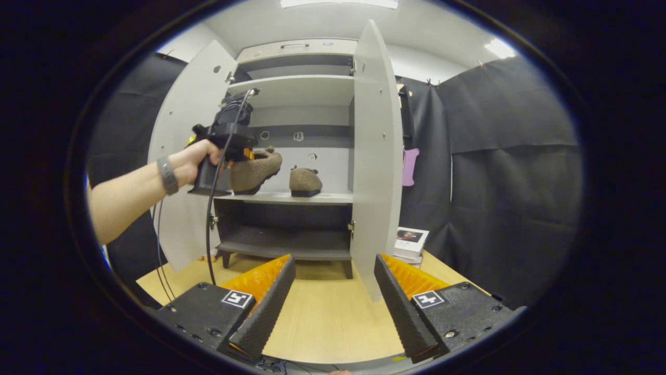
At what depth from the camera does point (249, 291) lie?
78 millimetres

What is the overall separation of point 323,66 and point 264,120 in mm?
406

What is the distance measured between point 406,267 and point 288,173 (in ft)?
2.273

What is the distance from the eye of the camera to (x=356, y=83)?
1.400 feet

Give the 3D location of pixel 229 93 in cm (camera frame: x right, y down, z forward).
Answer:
(-42.0, -44.8, 45.5)

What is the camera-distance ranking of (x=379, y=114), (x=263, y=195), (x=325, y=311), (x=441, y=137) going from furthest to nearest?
(x=441, y=137) → (x=263, y=195) → (x=325, y=311) → (x=379, y=114)

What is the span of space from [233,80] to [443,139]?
1336 mm

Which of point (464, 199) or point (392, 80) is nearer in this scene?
point (392, 80)

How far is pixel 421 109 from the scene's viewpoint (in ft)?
3.304

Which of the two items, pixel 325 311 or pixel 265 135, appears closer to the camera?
pixel 325 311

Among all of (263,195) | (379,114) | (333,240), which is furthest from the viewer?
(333,240)

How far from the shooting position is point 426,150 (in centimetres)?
102.7

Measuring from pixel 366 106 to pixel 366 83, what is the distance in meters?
0.075

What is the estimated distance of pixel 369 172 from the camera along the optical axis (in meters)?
0.331

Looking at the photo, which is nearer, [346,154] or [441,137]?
[346,154]

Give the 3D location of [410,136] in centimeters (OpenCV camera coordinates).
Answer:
(12.8, -10.4, 24.5)

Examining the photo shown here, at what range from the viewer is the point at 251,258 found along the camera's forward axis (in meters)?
0.582

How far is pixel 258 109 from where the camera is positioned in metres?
0.681

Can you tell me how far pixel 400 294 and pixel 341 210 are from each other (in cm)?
66.0

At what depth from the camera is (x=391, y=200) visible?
231mm

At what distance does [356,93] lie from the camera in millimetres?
422

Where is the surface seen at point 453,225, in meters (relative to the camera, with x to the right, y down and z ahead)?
(0.895, 0.289, 0.985)

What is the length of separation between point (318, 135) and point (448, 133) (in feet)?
3.295
